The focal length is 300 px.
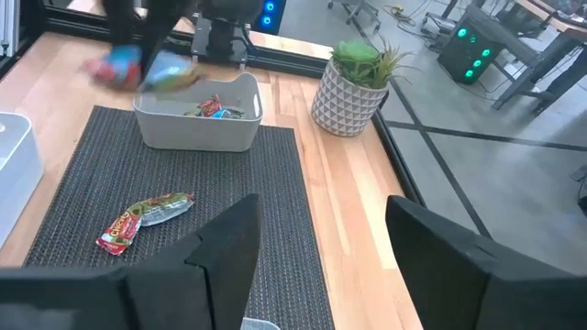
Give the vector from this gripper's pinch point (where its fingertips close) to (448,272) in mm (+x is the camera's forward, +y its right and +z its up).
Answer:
(-40, 26, -7)

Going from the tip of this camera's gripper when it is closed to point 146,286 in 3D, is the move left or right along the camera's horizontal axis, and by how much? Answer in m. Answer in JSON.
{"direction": "left", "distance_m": 0.031}

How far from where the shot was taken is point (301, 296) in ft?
1.286

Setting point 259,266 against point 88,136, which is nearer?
point 259,266

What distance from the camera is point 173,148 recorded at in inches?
19.21

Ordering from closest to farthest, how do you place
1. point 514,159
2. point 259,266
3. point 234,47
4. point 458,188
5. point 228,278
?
point 228,278
point 259,266
point 234,47
point 458,188
point 514,159

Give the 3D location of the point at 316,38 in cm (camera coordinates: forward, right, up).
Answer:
(298.8, 24.2, 125.9)

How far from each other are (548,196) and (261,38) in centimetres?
233.7

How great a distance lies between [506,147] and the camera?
2.569 m

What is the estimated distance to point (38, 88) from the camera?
0.502 meters

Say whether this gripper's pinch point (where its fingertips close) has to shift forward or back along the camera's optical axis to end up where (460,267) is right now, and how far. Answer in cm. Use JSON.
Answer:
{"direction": "back", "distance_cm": 4.4}

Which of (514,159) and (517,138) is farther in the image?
(517,138)

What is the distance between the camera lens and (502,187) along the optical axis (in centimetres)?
213.7

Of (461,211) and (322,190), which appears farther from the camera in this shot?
(461,211)

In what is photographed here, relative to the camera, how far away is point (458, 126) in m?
2.621

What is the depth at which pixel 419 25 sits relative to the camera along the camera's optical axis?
4132mm

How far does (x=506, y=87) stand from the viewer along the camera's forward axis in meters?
3.352

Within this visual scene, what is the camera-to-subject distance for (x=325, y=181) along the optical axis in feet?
1.778

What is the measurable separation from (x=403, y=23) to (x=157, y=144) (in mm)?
4441

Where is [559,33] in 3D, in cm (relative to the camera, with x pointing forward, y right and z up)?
(282.4, 255.3, 123.9)

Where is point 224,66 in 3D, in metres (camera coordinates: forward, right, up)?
(0.696, -0.160, 0.226)

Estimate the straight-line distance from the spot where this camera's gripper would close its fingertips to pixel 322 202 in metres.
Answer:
0.404

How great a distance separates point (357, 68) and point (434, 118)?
91.99 inches

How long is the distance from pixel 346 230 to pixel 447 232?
16.56 inches

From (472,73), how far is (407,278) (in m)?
3.984

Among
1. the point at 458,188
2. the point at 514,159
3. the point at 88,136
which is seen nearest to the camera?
the point at 88,136

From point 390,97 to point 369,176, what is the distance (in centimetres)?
228.8
